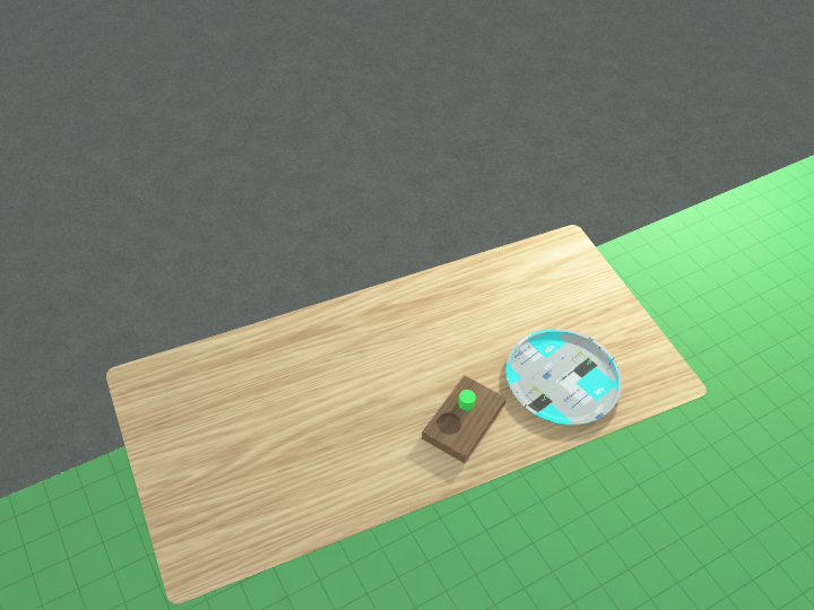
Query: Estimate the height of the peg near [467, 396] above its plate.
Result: about 1.5 centimeters
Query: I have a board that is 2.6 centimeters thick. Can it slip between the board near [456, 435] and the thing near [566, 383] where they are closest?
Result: no
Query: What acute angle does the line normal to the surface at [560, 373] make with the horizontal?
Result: about 90 degrees
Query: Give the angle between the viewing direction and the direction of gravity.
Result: about 39 degrees
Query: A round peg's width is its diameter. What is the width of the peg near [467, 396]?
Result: about 1.8 centimeters
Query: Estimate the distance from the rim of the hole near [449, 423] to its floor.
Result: about 0.6 centimeters
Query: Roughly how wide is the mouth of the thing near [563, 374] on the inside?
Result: about 13.1 centimeters
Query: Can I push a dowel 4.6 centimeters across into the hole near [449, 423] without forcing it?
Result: no
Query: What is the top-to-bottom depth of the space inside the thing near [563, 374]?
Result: about 0.8 centimeters
